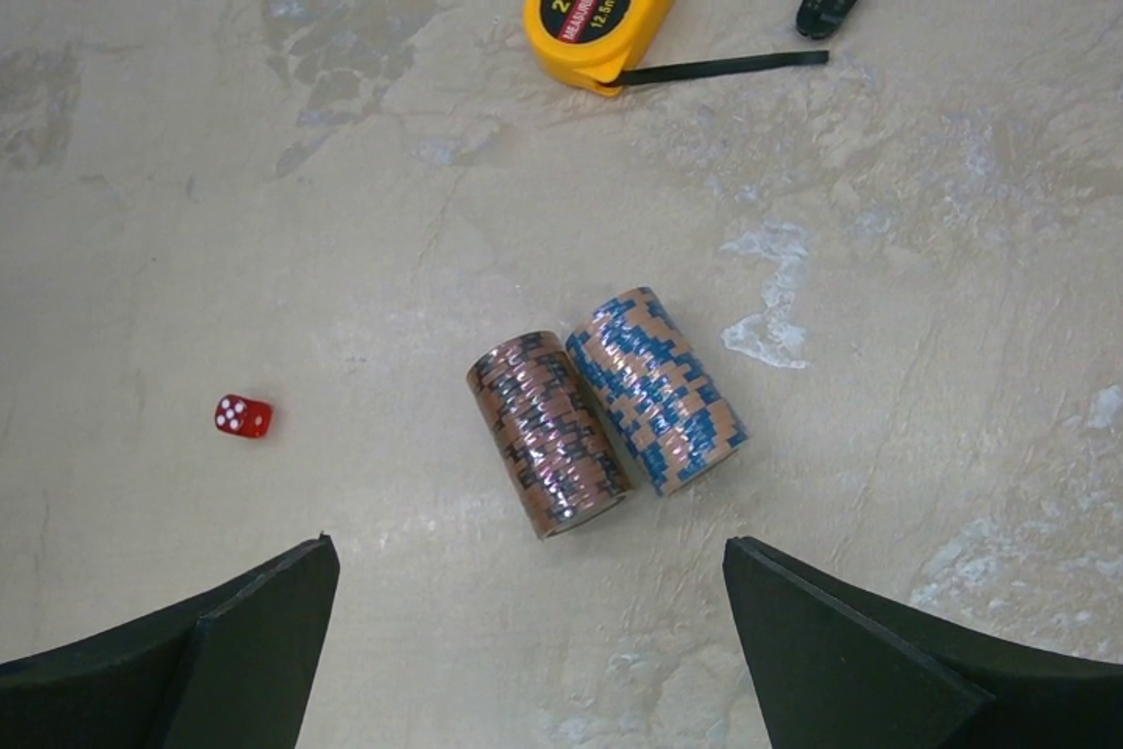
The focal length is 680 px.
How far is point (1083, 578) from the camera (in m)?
0.222
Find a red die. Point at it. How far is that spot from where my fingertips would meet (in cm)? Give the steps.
Where the fingertips would meet: at (529, 550), depth ≈ 14.6 cm
Red die: at (240, 412), depth ≈ 30.2 cm
Ahead = object depth − fingertip depth = 30.2 − 14.6 = 15.6 cm
Right of the fingertips ≈ -13.2 cm
Down from the fingertips ≈ -2.3 cm
Distance = √(ahead² + right² + down²) = √(15.6² + (-13.2)² + (-2.3)²) = 20.6 cm
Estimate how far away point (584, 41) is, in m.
0.283
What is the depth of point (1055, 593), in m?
0.223
